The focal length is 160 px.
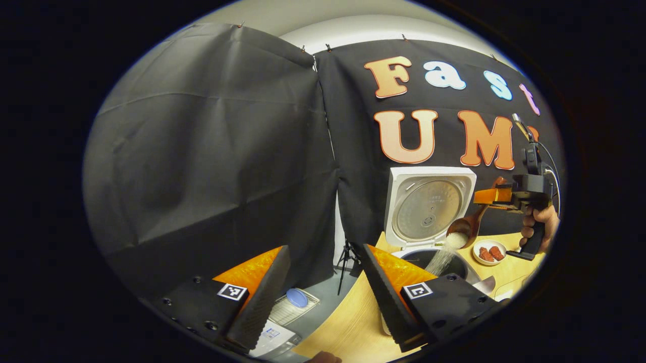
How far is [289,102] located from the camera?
2.067ft

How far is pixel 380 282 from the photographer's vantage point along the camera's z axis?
3.28 inches

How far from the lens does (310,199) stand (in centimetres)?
79.1

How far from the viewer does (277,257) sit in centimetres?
11.8

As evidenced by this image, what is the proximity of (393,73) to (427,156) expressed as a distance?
1.805 feet

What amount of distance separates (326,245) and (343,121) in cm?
91.3

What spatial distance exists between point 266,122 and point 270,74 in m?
0.31

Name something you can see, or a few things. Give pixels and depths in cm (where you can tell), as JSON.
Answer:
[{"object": "wooden spoon", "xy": [467, 226]}, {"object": "tripod", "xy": [345, 257], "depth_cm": 115.4}, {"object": "white rice cooker", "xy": [428, 174], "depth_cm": 28.2}, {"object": "blue-lidded box", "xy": [297, 297], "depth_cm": 87.8}]

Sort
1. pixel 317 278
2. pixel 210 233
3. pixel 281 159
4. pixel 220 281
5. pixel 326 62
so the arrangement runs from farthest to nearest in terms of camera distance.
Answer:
pixel 317 278
pixel 326 62
pixel 281 159
pixel 210 233
pixel 220 281

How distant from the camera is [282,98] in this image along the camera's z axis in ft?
1.96

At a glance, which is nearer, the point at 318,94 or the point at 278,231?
the point at 278,231

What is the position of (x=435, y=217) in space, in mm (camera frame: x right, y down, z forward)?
(293, 99, 332)

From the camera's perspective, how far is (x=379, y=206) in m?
0.92

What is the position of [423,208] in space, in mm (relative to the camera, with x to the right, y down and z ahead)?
(246, 71, 330)

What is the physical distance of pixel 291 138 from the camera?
63.8cm

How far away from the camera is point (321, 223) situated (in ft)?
2.97

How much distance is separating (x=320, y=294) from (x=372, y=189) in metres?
1.06

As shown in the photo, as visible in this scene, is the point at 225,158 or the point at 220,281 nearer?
the point at 220,281
